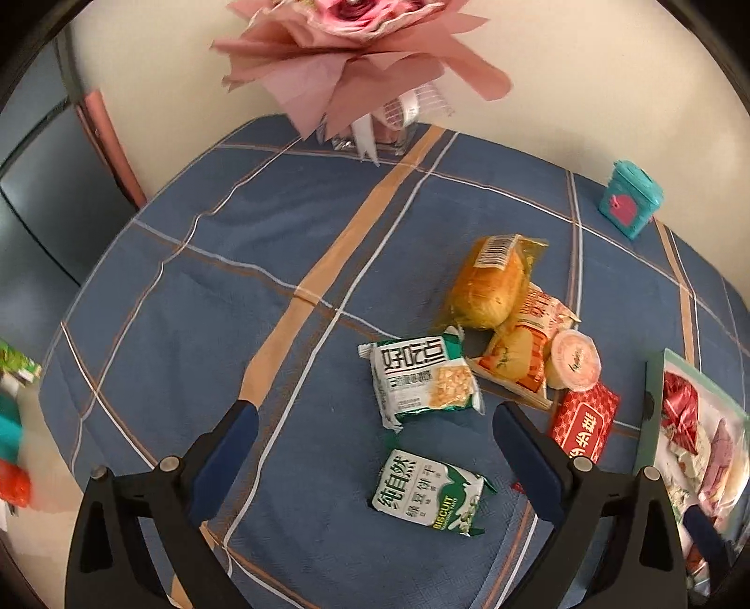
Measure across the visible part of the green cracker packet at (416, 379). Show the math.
True span: about 6.3 cm
Endpoints: (374, 389), (469, 369)
Span in the image = sqrt((469 - 374)^2 + (389 - 369)^2) = 97 px
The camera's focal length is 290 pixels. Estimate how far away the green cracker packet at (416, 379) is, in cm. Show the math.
Distance = focal length * true span / span in the image = 290 * 6.3 / 97 = 18.8 cm
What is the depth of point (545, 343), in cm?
17.1
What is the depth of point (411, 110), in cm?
23.3
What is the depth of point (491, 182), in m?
0.309
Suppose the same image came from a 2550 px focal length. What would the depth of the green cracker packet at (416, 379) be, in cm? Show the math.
Distance = focal length * true span / span in the image = 2550 * 6.3 / 97 = 165.6 cm
